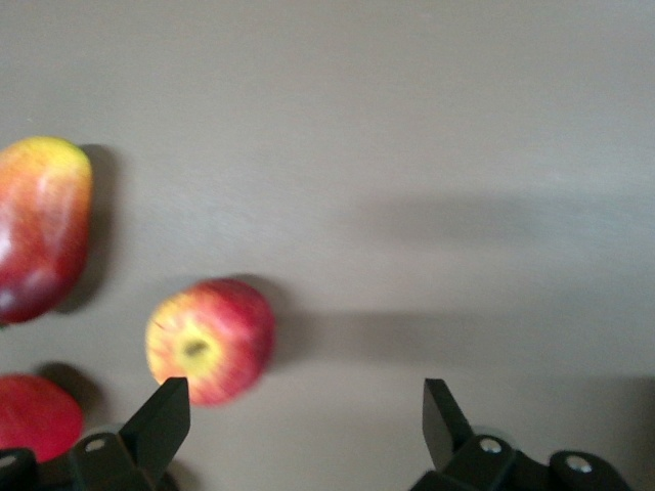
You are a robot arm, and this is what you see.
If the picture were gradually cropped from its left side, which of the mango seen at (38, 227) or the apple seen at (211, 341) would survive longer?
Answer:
The apple
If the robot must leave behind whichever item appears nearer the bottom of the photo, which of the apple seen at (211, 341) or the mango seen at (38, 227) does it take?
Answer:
The mango
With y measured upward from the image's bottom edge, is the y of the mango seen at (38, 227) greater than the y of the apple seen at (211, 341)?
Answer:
Yes
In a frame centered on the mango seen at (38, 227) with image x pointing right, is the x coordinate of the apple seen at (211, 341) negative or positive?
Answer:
Positive
